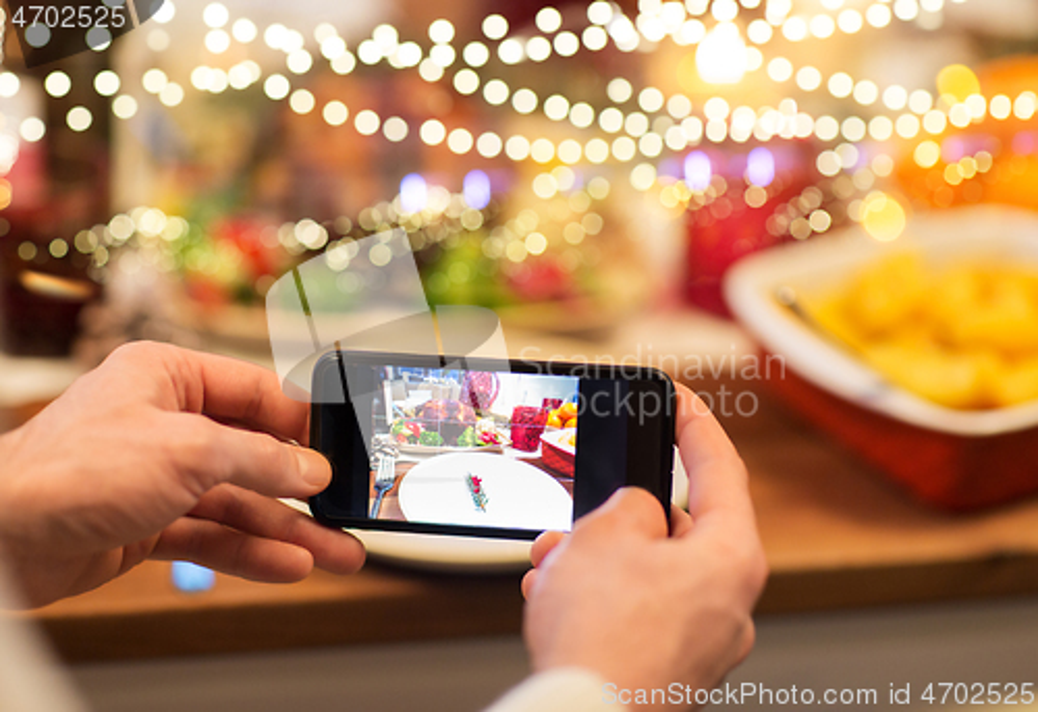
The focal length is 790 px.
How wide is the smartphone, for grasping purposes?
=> ~0.060 meters
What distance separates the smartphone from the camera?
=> ~0.272 meters
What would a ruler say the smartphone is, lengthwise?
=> ~0.123 meters
